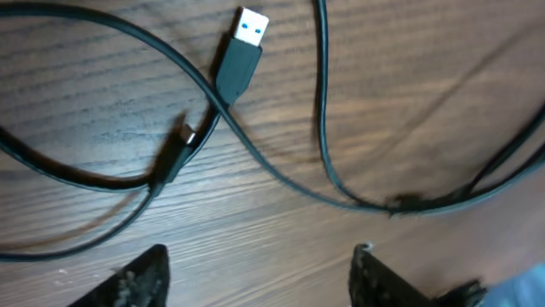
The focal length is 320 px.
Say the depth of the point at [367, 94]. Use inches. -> 7.4 inches, roughly.
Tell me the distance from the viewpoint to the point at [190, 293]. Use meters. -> It's 0.238 meters away.
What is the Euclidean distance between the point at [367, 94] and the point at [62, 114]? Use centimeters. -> ~15.7 centimeters
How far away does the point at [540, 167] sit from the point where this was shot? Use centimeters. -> Depth: 34.9 centimeters.
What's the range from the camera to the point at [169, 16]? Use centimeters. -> Depth: 12.4 centimeters.
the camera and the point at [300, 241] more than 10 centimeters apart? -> Yep
